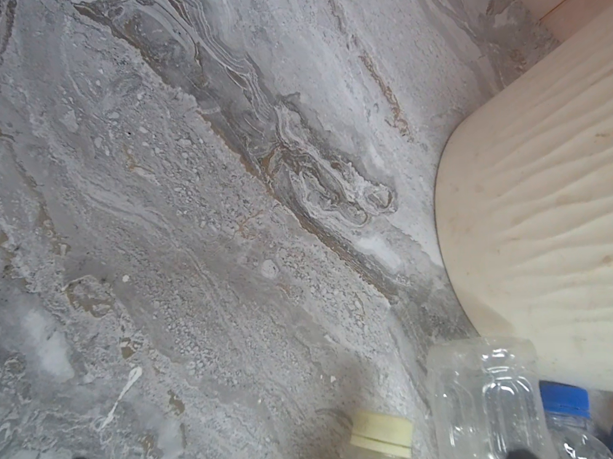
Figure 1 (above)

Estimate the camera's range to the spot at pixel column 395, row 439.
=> approximately 200 millimetres
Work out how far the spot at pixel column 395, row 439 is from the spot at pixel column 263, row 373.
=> approximately 74 millimetres
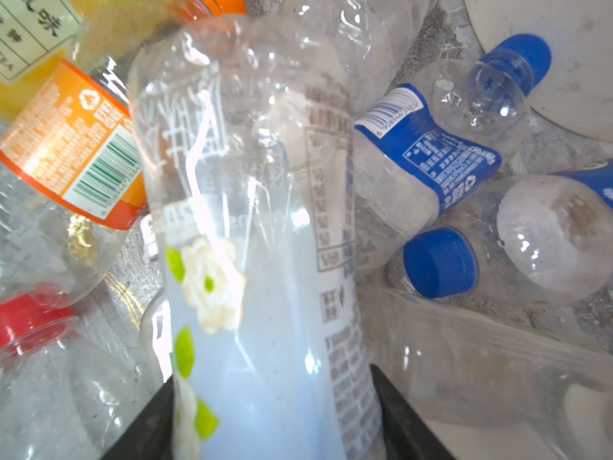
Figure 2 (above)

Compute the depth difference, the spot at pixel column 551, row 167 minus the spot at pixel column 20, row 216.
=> approximately 98 millimetres
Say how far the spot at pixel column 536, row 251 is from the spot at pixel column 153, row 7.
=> approximately 203 millimetres
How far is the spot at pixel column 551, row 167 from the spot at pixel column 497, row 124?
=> approximately 75 millimetres
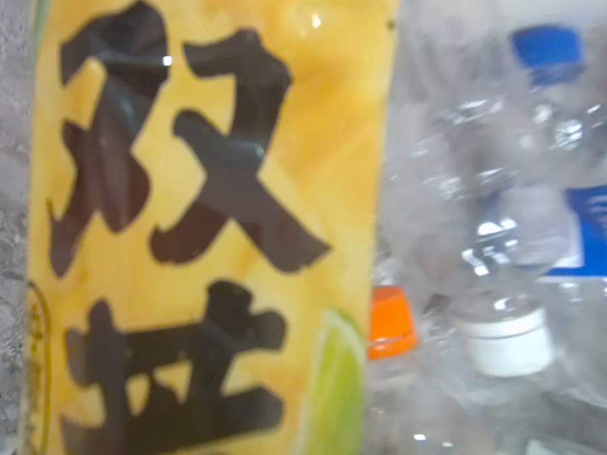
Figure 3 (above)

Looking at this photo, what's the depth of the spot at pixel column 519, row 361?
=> approximately 204 millimetres
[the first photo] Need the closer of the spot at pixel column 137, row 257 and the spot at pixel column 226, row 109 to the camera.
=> the spot at pixel column 137, row 257
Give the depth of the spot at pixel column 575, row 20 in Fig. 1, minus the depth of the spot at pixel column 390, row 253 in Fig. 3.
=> 240 millimetres
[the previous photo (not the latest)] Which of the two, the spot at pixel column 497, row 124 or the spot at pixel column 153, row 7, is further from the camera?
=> the spot at pixel column 497, row 124
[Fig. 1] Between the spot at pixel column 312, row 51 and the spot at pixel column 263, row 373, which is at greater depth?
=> the spot at pixel column 312, row 51
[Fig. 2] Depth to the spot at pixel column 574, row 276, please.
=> approximately 135 millimetres
